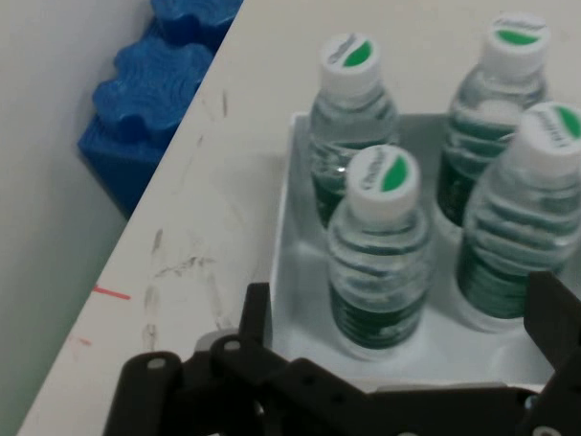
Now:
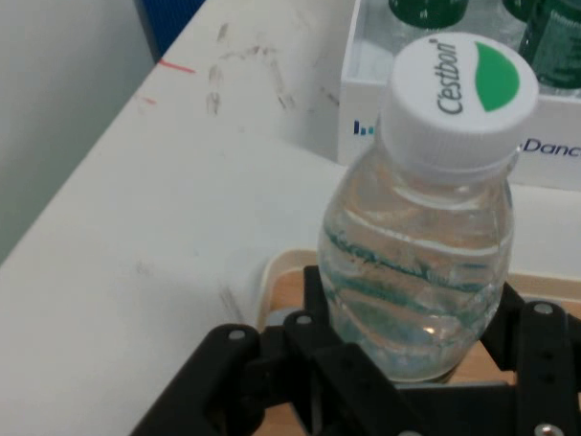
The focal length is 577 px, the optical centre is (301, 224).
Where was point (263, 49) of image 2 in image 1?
[199, 260]
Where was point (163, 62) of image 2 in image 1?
[97, 288]
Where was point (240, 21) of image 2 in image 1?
[175, 225]
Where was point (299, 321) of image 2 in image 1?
on the gripper
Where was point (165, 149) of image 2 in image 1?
[101, 404]
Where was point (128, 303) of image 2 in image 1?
out of view
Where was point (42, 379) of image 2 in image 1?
out of view
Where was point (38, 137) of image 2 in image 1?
out of view
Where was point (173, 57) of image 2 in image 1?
[107, 281]
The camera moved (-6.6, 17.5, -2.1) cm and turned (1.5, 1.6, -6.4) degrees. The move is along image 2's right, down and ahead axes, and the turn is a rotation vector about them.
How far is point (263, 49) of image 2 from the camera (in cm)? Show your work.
Match in image 1: (199, 260)
Lens distortion: small
With the camera's turn undone = (199, 260) rotated by (-1.5, -1.6, 6.4) degrees = (178, 263)
Disparity in y = 263 − 49 = 214 px
Pixels from centre = 263 − 224 = 39 px
Depth = (focal length × move down − pixels from centre × move ahead) / disparity = (577 × 17.5 − 39 × (-2.1)) / 214 = (10097.5 − (-81.9)) / 214 = 10179.4 / 214 = 47.6 cm
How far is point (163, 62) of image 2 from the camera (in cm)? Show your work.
Match in image 1: (97, 288)
Lens distortion: small
With the camera's turn undone = (97, 288) rotated by (-1.5, -1.6, 6.4) degrees = (71, 280)
Disparity in y = 280 − 62 = 218 px
Pixels from centre = 280 − 224 = 56 px
Depth = (focal length × move down − pixels from centre × move ahead) / disparity = (577 × 17.5 − 56 × (-2.1)) / 218 = (10097.5 − (-117.6)) / 218 = 10215.1 / 218 = 46.9 cm
